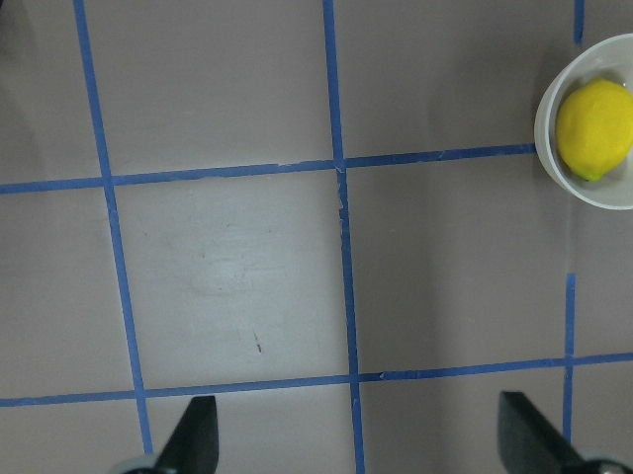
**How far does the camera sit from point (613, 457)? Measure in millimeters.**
533

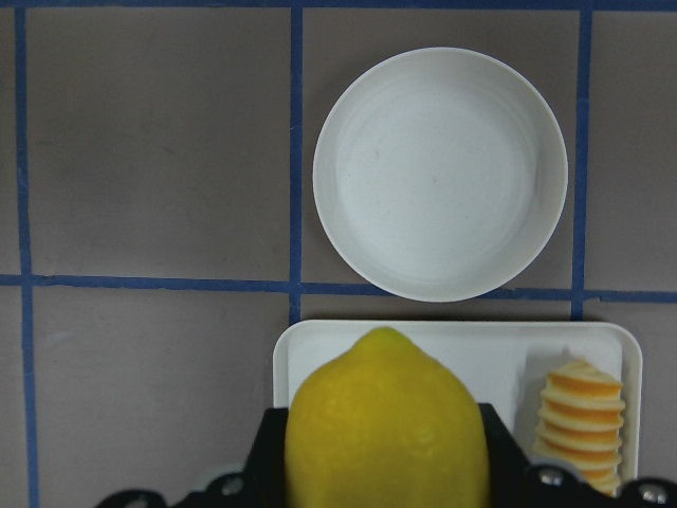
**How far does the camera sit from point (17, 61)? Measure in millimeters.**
419

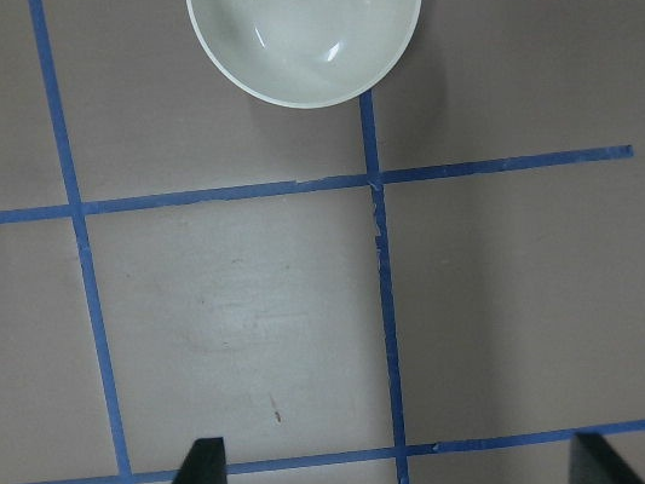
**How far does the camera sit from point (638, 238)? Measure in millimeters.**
445

